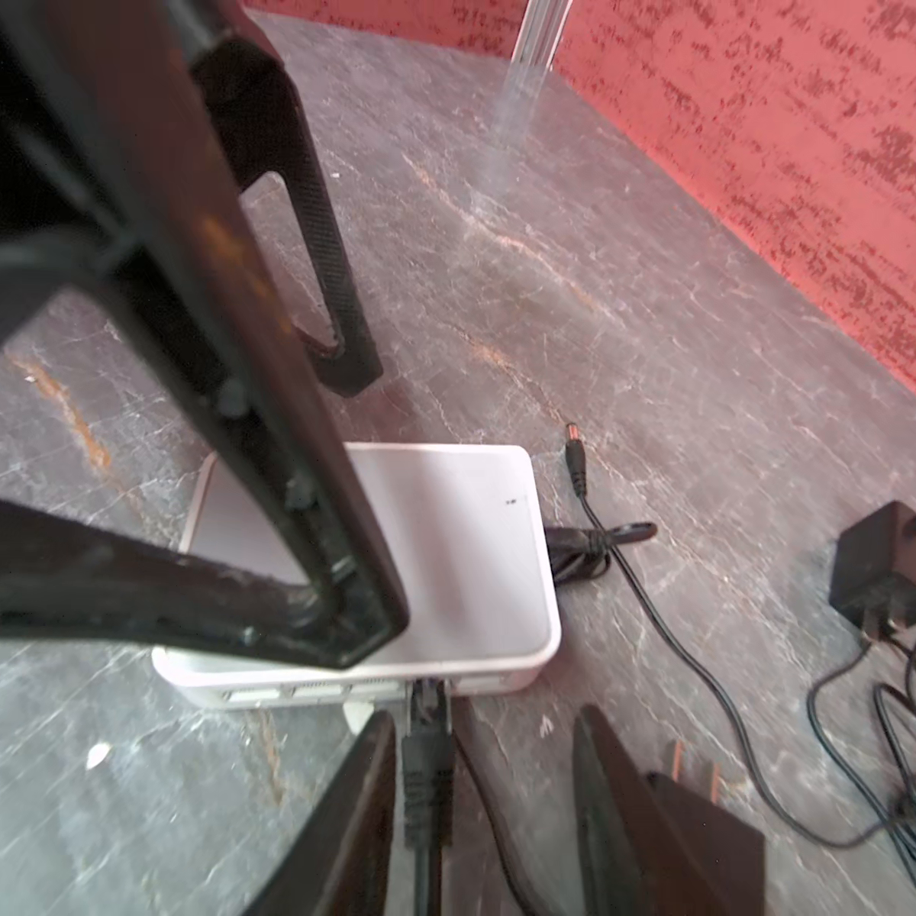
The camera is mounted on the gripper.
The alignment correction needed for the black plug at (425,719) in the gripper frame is 1 cm to the left and 3 cm down.
